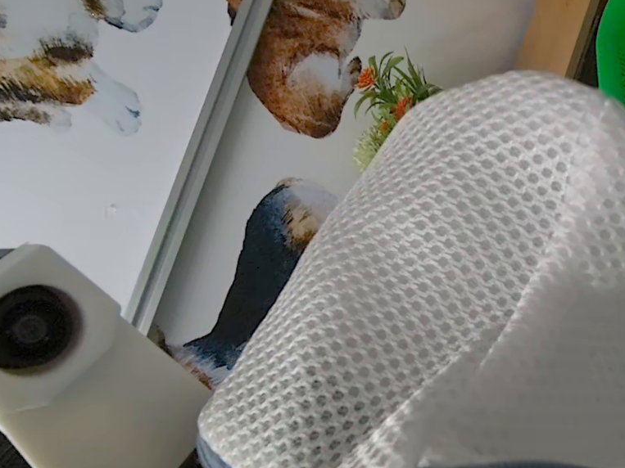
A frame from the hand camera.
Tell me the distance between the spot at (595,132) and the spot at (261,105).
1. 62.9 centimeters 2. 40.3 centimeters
1
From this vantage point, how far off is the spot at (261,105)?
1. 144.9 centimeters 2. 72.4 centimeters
2
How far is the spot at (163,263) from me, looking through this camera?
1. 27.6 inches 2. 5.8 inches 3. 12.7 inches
1
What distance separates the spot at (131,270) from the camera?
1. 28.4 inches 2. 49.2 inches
1
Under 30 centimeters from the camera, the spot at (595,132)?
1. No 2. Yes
2
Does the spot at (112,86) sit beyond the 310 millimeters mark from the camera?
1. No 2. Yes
2
